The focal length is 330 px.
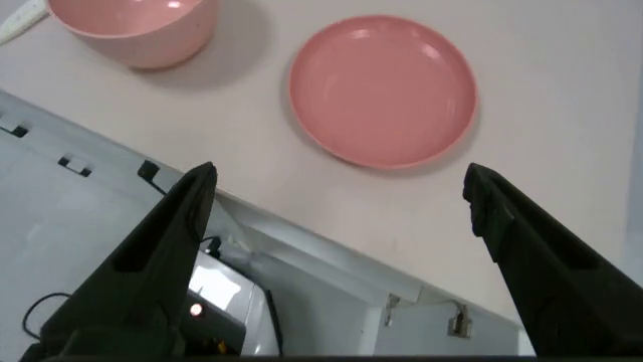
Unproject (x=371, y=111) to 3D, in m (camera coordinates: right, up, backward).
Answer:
(0.052, 0.068, -0.317)

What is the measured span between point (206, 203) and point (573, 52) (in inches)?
15.92

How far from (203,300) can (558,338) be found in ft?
2.76

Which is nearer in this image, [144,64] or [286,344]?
[144,64]

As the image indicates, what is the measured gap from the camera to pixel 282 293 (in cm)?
99.3

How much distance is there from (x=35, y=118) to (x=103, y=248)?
2.962 ft

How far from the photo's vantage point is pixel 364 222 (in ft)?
0.90

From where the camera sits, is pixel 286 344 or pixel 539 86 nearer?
pixel 539 86

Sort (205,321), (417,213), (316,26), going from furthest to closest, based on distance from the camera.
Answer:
(205,321)
(316,26)
(417,213)

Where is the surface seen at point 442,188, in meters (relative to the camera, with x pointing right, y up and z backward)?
(0.108, -0.006, -0.282)

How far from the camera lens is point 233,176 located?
293mm

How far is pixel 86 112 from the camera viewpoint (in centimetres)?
32.5

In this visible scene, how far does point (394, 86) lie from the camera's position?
0.32m

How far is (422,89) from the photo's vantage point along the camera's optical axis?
12.44 inches

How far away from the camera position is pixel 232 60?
0.34 m

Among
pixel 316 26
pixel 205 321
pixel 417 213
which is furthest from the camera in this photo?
pixel 205 321

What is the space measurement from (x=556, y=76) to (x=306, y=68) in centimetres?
25.0

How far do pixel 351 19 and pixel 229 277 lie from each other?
0.67 metres

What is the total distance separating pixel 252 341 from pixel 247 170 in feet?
2.03

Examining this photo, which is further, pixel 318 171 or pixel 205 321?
pixel 205 321

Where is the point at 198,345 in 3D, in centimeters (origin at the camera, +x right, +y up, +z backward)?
(-28.5, -39.6, -78.8)

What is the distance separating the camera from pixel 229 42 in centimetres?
35.4

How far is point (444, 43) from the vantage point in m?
0.32
